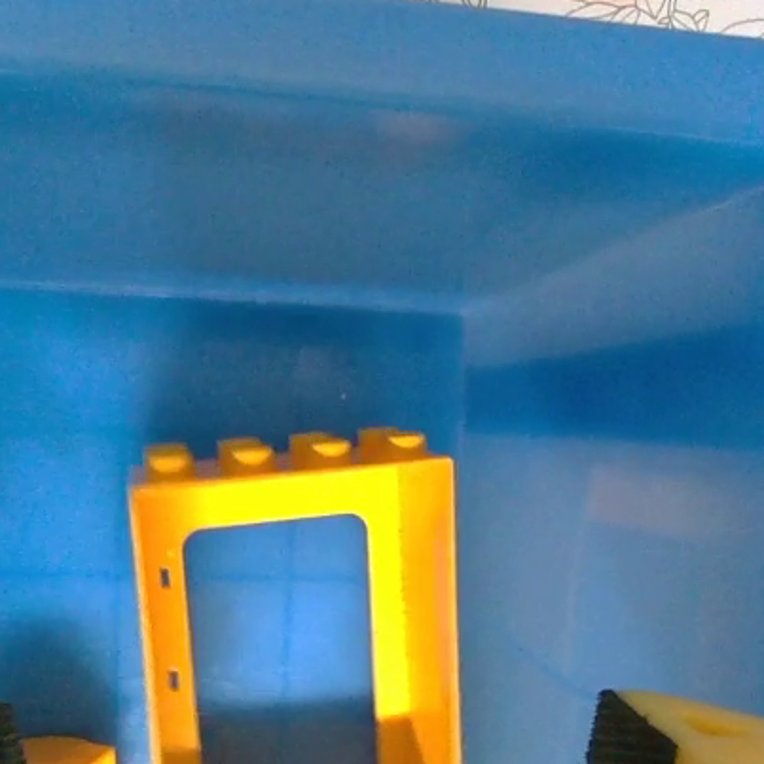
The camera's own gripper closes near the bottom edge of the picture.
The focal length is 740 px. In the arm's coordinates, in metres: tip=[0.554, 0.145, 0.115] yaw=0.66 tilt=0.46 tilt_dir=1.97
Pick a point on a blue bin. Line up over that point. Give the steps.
Blue bin: at (672, 563)
Where the gripper would land: (256, 596)
Error right in the image ≈ 0.061 m
Error up in the image ≈ 0.016 m
Image right, in the arm's axes = (cos(yaw), sin(yaw)) = (cos(0.66), sin(0.66)) = (0.790, 0.613)
Image up, in the arm's axes = (-sin(yaw), cos(yaw)) = (-0.613, 0.790)
Move = error right * image right + error up * image up = 0.061 * (0.790, 0.613) + 0.016 * (-0.613, 0.790) = (0.038, 0.050) m
New position = tip + move = (0.554, 0.145) + (0.038, 0.050) = (0.592, 0.195) m
Length of the move = sqrt(0.038^2 + 0.050^2) = 0.063 m
Lined up already (within 0.02 m)? 0.063 >= 0.02, so no
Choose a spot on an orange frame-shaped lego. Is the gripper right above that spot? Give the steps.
Orange frame-shaped lego: at (304, 668)
Where the gripper would land: (256, 596)
Error right in the image ≈ 0.012 m
Error up in the image ≈ -0.019 m
Image right, in the arm's axes = (cos(yaw), sin(yaw)) = (cos(0.66), sin(0.66)) = (0.790, 0.613)
Image up, in the arm's axes = (-sin(yaw), cos(yaw)) = (-0.613, 0.790)
Move = error right * image right + error up * image up = 0.012 * (0.790, 0.613) + (-0.019) * (-0.613, 0.790) = (0.021, -0.008) m
New position = tip + move = (0.554, 0.145) + (0.021, -0.008) = (0.575, 0.137) m
Length of the move = sqrt(0.021^2 + (-0.008)^2) = 0.022 m
Lined up (within 0.02 m)? 0.022 >= 0.02, so no
